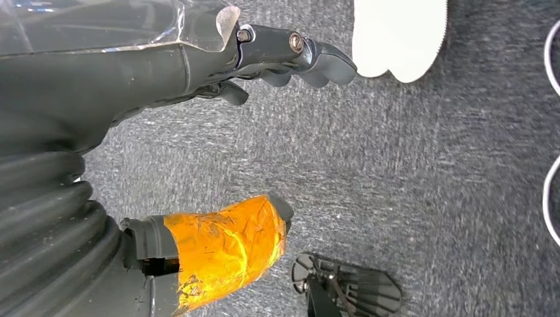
- Which is further into the scene, the point at x=454, y=87 or the point at x=237, y=131?
- the point at x=237, y=131
- What's the range from the camera to the point at x=434, y=82?
- 0.640 metres
- What's the camera depth reading for the point at x=517, y=56?
- 0.575 metres
- Does the gap between the lens and the point at x=487, y=52 exceed 1.1 metres?
- no
- How far from the point at x=487, y=52 is the point at x=434, y=82?
- 0.113 metres
- please estimate depth for the point at x=543, y=121
- 0.551 metres
